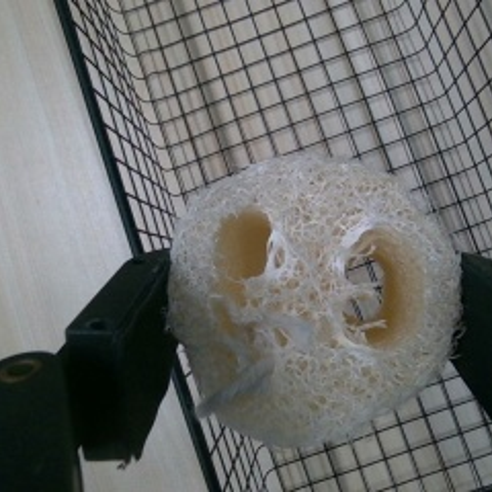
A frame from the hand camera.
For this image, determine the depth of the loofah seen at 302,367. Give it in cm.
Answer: approximately 8.0 centimetres
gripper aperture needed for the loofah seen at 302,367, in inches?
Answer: approximately 2.2 inches
